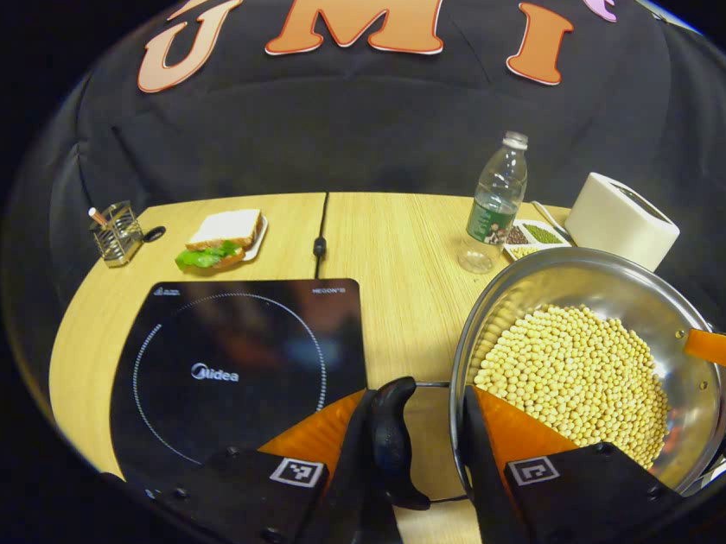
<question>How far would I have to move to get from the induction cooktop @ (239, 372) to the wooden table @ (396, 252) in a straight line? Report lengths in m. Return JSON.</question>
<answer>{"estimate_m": 0.284}</answer>
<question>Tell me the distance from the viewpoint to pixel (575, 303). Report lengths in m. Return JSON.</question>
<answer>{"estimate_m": 0.203}</answer>
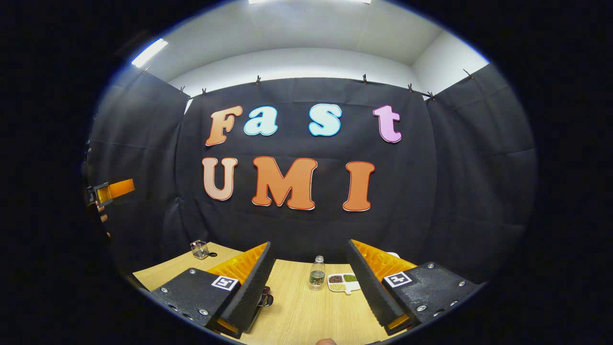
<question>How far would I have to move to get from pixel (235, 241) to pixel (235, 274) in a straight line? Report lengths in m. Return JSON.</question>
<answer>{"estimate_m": 0.961}</answer>
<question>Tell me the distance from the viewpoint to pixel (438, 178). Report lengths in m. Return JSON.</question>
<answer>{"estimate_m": 0.734}</answer>
